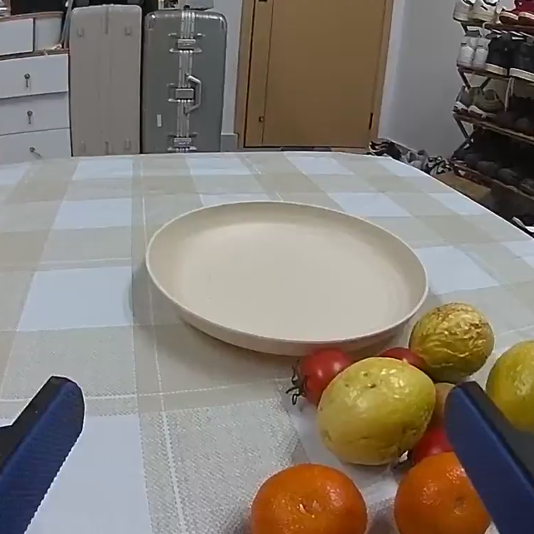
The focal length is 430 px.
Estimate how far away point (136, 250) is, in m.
0.374
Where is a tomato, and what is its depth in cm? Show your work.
Location: (318, 368)
Endpoints: (292, 400), (337, 349)
Size in pixels = sqrt((337 - 292)^2 + (400 - 349)^2) = 68 px
True size ≈ 3.9 cm
Distance = focal length * true size / size in pixels = 430 * 3.9 / 68 = 24.7 cm
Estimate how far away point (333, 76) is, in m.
3.116
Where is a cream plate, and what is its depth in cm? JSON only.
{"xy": [267, 276], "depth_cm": 35.4}
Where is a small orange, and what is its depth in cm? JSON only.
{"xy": [310, 511], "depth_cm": 13.6}
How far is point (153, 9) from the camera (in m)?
2.030
